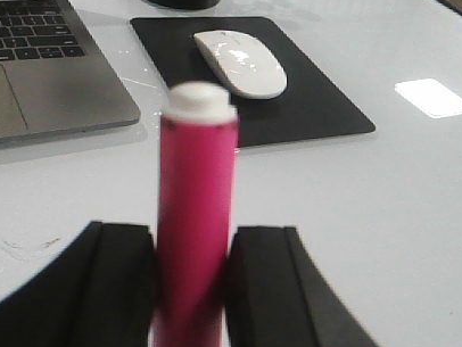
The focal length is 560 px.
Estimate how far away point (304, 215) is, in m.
0.377
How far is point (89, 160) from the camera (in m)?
0.381
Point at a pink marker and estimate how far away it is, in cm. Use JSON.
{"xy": [198, 141], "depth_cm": 9.6}
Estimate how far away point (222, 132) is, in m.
0.097
